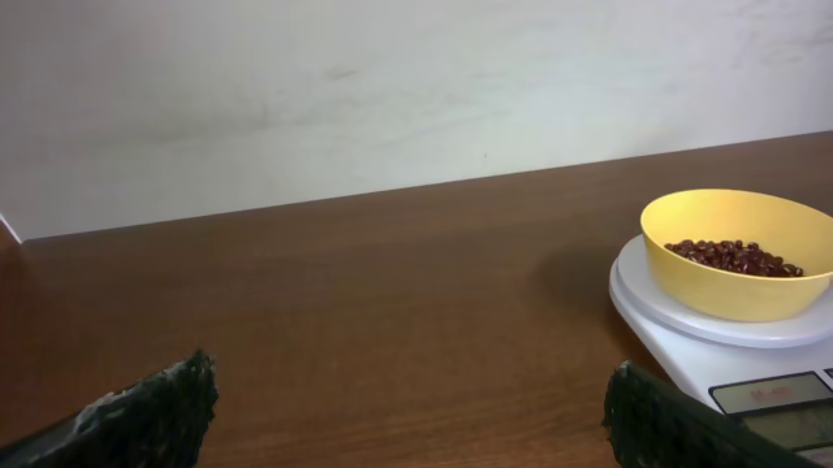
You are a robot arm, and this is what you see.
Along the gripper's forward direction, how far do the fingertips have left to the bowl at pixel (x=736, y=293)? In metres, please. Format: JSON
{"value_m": 0.145}
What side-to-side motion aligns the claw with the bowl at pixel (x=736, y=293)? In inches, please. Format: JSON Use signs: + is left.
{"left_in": -7.7}
